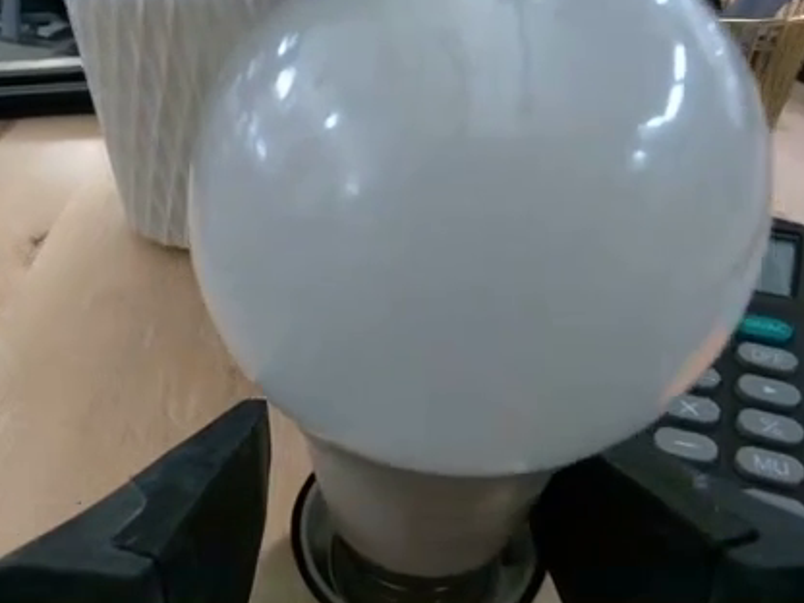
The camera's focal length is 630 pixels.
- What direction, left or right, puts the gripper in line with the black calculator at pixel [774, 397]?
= right
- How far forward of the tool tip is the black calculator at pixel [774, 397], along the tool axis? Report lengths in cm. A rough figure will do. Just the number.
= 7
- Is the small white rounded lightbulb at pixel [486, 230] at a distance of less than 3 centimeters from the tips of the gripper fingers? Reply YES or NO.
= NO
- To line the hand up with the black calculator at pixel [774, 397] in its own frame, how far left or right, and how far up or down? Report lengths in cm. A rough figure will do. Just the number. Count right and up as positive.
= 12, -3
